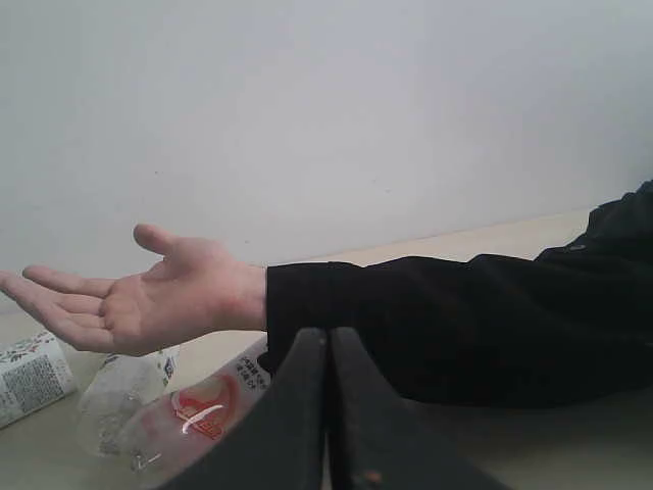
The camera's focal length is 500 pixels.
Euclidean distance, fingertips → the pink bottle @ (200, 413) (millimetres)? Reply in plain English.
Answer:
Measured at the fingertips, my distance to the pink bottle @ (200, 413) is 255 millimetres.
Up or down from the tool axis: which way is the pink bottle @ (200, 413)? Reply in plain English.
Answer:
For pointing at the pink bottle @ (200, 413), the required vertical shift in the gripper's frame is down.
